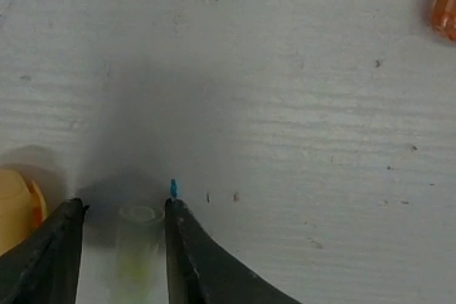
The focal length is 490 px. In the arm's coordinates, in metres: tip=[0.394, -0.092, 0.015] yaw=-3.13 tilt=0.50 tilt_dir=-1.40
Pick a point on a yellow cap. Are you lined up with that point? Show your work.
Yellow cap: at (11, 204)
Going straight down, the gripper lands at: (131, 203)
Offset right in the image ≈ -0.031 m
Offset up in the image ≈ 0.007 m
Image right, in the arm's axes = (cos(yaw), sin(yaw)) = (cos(-3.13), sin(-3.13)) = (-1.000, -0.012)
Image up, in the arm's axes = (-sin(yaw), cos(yaw)) = (0.012, -1.000)
Move = offset right × image right + offset up × image up = -0.031 × (-1.000, -0.012) + 0.007 × (0.012, -1.000) = (0.031, -0.007) m
New position = tip + move = (0.394, -0.092) + (0.031, -0.007) = (0.425, -0.099) m
Length of the move = √(0.031² + (-0.007)²) = 0.032 m
Lined up (within 0.02 m)? 0.032 ≥ 0.02, so no
